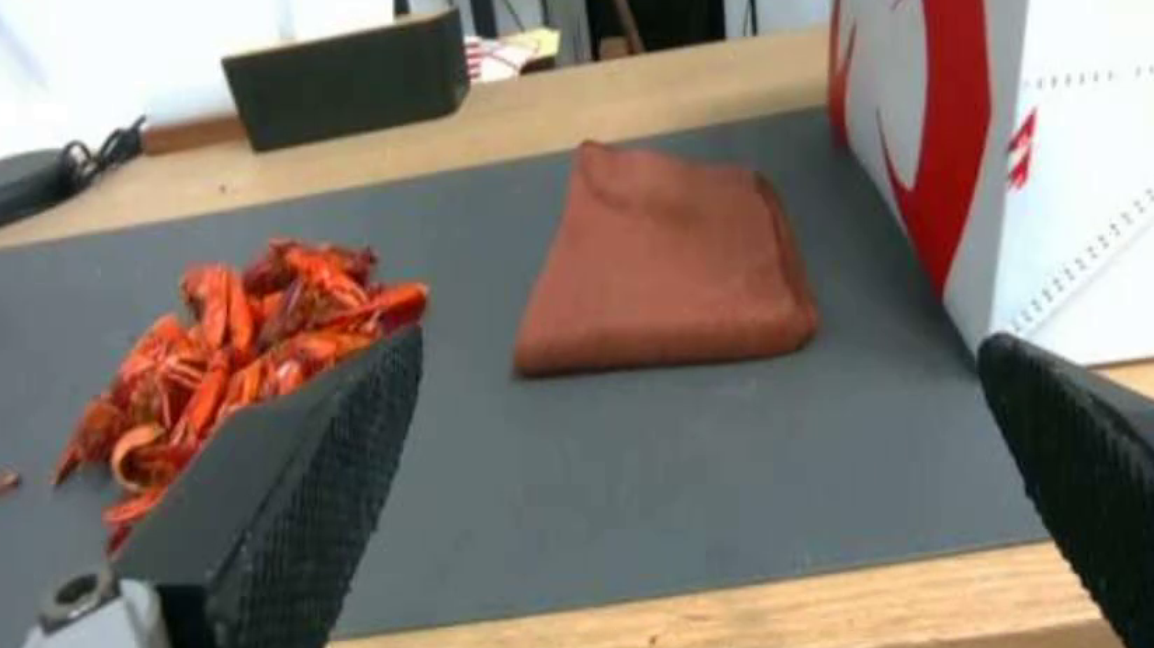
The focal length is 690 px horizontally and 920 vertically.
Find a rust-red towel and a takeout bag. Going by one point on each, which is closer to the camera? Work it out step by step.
Rust-red towel: at (672, 265), depth ≈ 37.8 cm
Takeout bag: at (1070, 13), depth ≈ 24.0 cm
Depths: 24.0 < 37.8
Answer: takeout bag
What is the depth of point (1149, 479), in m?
0.08
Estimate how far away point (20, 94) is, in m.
0.84
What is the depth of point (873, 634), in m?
0.22
